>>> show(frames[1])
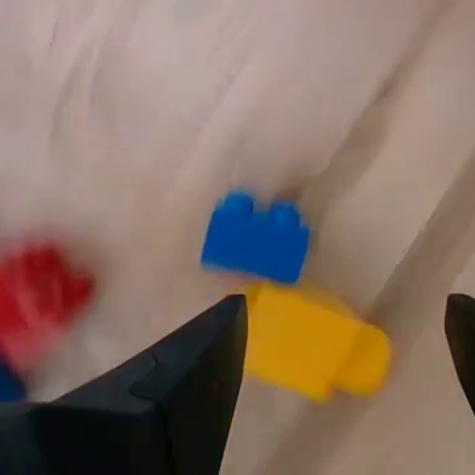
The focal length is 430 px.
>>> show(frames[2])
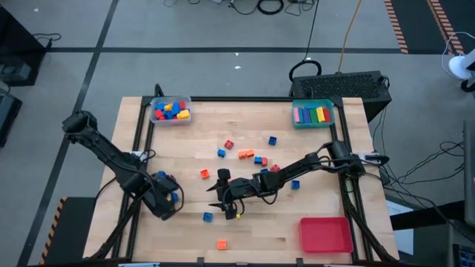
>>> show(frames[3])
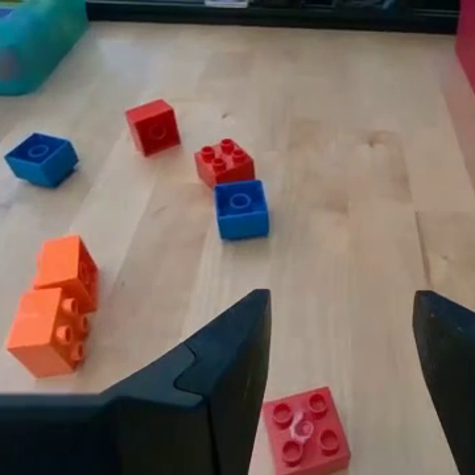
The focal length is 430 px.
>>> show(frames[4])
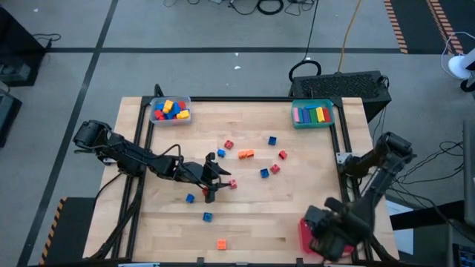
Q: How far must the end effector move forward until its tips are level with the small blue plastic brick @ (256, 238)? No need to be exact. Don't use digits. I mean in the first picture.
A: Three centimetres.
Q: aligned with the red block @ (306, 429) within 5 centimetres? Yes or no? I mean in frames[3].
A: No.
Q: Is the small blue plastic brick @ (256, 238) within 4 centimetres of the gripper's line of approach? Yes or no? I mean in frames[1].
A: Yes.
